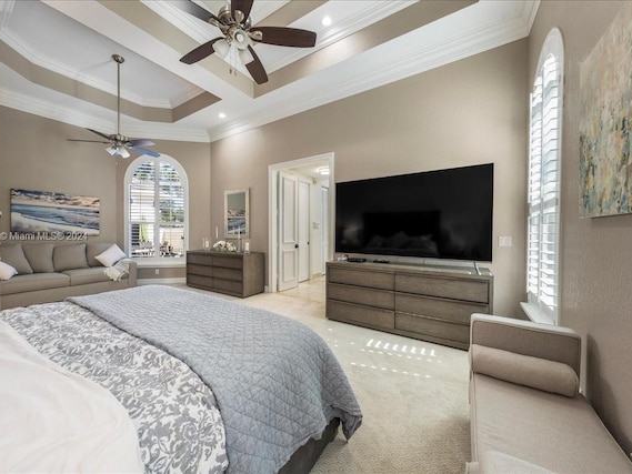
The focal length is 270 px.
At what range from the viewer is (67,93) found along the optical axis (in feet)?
13.8

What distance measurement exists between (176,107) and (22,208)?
314 cm

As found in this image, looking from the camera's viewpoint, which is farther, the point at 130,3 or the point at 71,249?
the point at 71,249

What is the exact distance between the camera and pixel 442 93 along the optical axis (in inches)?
128

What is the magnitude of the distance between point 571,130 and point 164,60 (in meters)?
4.11

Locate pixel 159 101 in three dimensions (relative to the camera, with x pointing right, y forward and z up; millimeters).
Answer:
(-3186, 5250, 2735)

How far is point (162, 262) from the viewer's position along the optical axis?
219 inches

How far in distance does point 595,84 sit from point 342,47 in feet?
9.23

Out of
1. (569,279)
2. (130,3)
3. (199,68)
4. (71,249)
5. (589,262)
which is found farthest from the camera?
(71,249)

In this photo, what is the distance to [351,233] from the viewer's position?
3.70 metres

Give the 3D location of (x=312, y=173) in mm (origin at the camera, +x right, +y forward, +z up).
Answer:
(-105, 5930, 1395)

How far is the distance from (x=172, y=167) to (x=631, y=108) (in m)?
6.40

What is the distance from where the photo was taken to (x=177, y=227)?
5752 millimetres

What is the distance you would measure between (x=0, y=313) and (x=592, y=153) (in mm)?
3409

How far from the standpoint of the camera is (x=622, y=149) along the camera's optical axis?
109 cm

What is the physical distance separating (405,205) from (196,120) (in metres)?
4.45

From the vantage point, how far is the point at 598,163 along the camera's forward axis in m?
1.30

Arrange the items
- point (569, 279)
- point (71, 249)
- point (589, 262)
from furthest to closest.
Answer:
1. point (71, 249)
2. point (569, 279)
3. point (589, 262)

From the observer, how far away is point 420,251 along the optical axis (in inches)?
126

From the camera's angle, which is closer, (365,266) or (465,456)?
(465,456)

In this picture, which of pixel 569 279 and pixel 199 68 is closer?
pixel 569 279

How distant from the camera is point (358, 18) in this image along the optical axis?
123 inches

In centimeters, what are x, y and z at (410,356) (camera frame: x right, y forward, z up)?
(90, 265, -116)
